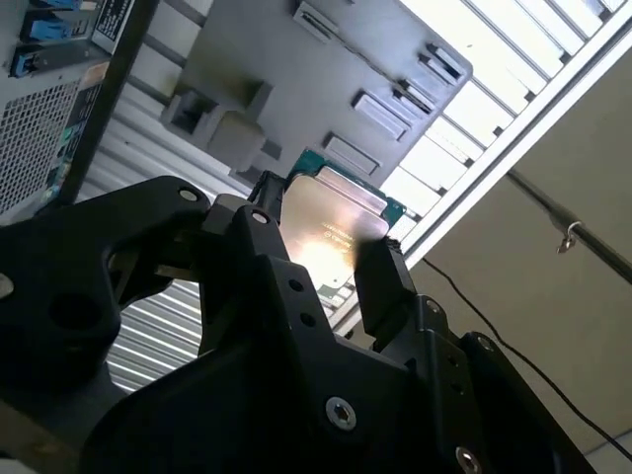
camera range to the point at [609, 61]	350 millimeters
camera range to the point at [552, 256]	1464 millimeters
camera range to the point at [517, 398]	93 millimeters
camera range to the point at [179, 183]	107 millimeters
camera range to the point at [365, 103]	354 millimeters
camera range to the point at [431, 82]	352 millimeters
